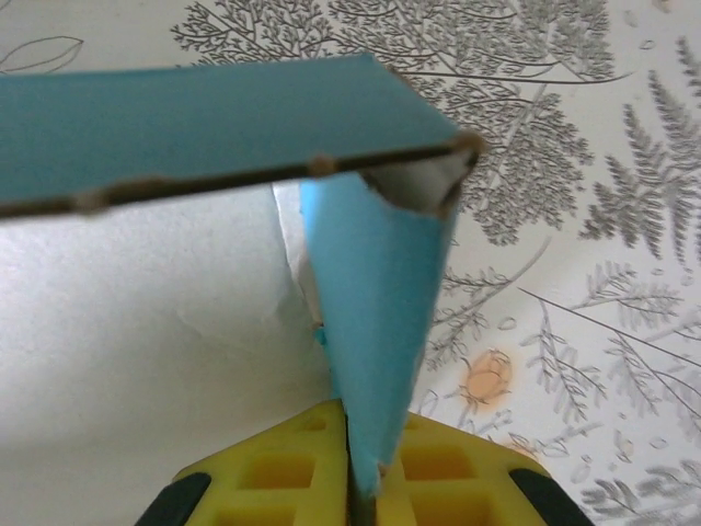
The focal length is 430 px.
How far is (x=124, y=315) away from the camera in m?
0.12

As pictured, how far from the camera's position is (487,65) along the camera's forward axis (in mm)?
145

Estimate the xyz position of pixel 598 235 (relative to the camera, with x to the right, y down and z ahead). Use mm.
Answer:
(93, -11, 162)

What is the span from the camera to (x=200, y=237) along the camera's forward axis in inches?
4.87

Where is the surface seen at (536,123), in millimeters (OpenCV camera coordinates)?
(65, -50, 152)

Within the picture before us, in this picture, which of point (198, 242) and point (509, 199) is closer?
point (198, 242)

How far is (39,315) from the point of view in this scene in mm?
114

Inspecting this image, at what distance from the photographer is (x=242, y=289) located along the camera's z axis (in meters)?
0.13

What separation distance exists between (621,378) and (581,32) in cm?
13.3

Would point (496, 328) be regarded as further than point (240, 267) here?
Yes

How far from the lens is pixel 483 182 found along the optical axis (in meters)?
0.15

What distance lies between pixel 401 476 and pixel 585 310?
12.9 centimetres

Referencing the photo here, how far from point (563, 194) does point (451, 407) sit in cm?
8.7

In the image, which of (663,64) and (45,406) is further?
(663,64)

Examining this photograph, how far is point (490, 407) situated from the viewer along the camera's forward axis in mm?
153

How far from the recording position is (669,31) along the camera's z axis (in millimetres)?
166

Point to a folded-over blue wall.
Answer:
[219,126]

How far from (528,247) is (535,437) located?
0.235 feet
